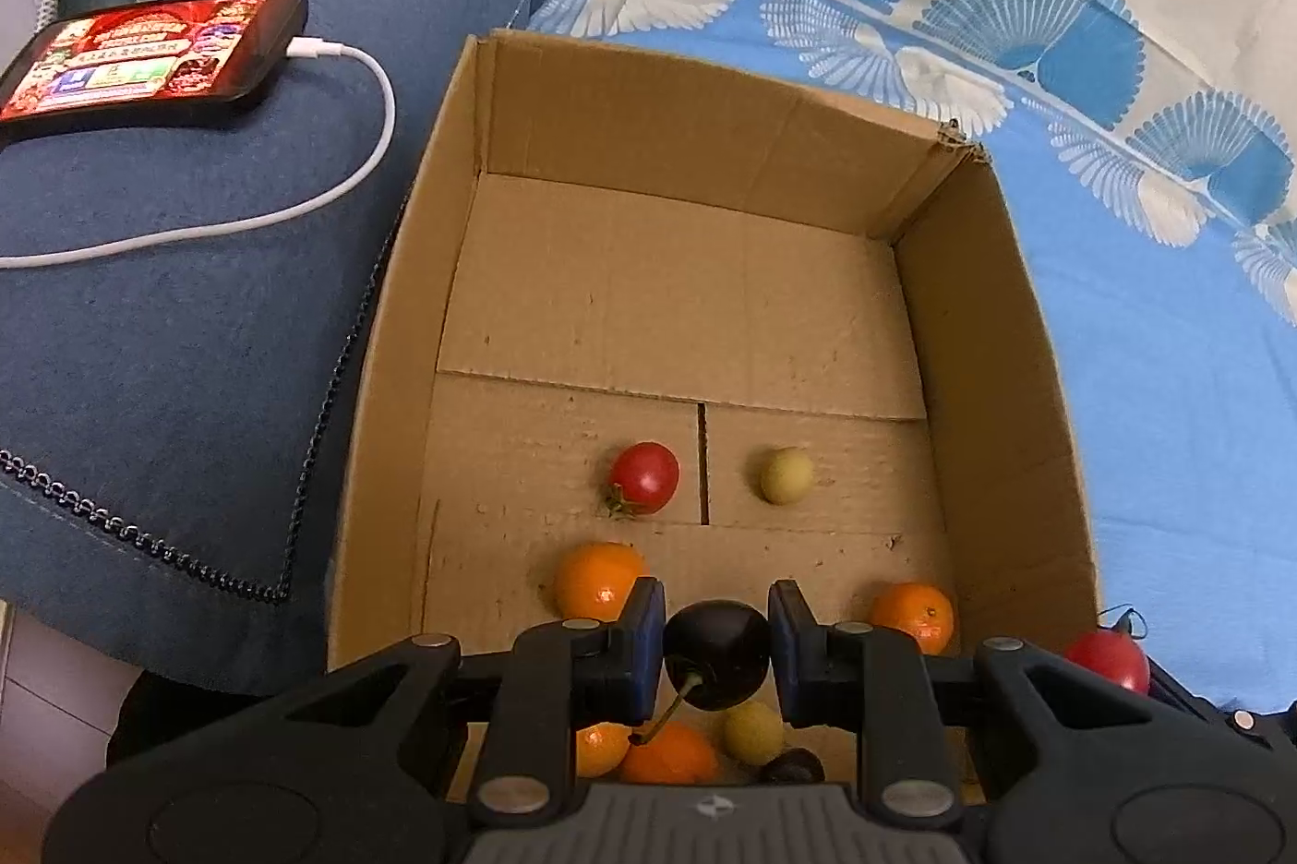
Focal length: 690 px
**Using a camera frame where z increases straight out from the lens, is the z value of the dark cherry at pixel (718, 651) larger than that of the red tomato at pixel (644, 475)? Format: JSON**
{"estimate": "no"}

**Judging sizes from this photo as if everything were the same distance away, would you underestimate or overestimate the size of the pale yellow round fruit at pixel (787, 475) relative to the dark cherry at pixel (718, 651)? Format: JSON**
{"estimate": "underestimate"}

